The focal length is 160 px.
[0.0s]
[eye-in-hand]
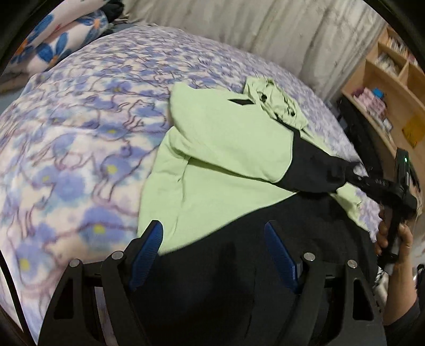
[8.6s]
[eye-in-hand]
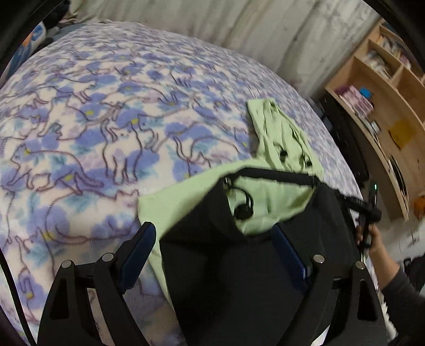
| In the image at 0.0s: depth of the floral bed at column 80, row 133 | 17.1 centimeters |
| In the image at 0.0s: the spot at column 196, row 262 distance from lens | 13.3 centimeters |
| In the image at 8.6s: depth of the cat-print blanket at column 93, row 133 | 17.4 centimeters |
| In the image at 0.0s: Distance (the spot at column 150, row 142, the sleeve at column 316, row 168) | 30.1 centimeters |
